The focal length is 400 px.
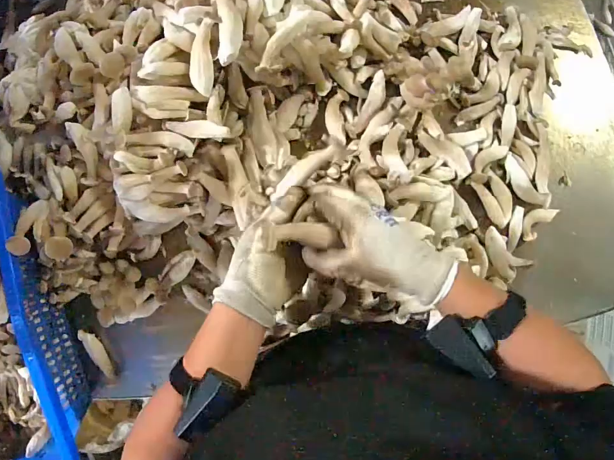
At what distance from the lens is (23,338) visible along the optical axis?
15.51 inches

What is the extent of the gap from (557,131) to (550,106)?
0.127 ft

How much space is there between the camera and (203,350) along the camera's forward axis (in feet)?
1.160

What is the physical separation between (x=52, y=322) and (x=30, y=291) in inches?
3.07

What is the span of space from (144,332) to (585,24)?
3.159 feet

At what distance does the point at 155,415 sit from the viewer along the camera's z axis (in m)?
0.307

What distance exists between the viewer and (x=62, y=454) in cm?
39.8

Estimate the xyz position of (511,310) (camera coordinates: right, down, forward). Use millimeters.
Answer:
(186, 68, 316)

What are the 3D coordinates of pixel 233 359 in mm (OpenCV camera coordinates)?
(-68, 121, 352)

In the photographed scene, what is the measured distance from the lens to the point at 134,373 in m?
0.584

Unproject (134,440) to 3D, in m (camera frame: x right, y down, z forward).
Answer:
(-0.150, 0.187, 0.289)

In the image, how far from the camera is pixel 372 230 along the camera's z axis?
13.41 inches

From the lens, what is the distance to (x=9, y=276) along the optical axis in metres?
0.395

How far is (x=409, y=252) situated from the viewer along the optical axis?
0.340 m

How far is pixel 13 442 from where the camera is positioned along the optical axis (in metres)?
0.505
